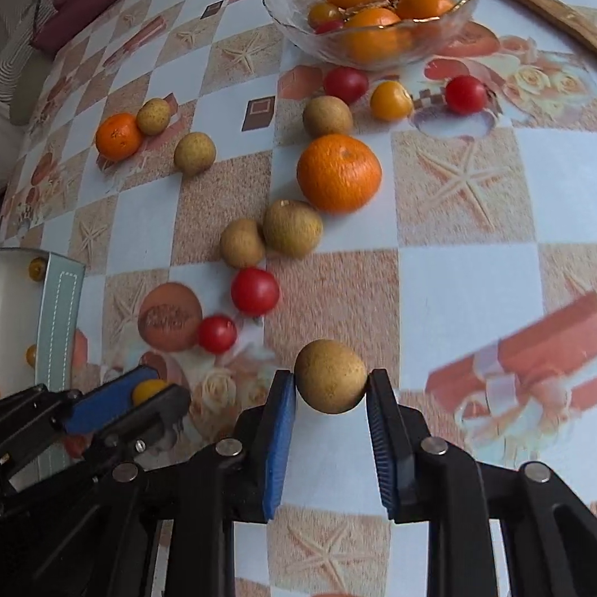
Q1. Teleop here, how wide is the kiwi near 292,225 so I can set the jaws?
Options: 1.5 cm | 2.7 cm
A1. 2.7 cm

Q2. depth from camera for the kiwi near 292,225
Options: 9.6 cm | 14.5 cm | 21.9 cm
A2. 14.5 cm

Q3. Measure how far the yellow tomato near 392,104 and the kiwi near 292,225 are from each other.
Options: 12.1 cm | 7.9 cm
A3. 7.9 cm

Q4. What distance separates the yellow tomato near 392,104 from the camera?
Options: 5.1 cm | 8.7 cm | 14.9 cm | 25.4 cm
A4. 14.9 cm

